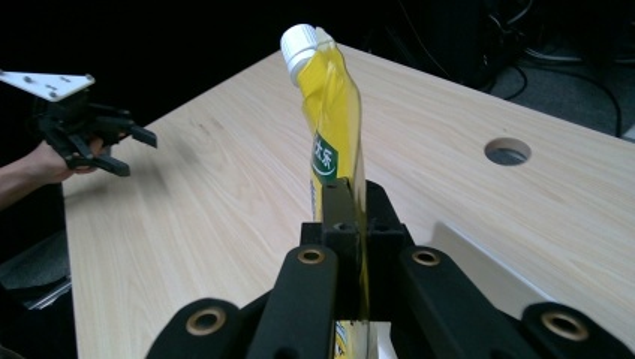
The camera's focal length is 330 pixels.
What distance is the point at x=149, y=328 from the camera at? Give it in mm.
349 millimeters
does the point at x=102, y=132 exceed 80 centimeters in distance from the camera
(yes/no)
No
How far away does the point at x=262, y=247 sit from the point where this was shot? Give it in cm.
38 centimeters
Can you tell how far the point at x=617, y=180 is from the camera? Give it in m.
0.32 meters
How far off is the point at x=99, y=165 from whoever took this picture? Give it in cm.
42 centimeters
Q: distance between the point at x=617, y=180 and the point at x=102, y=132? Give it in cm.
64 centimeters
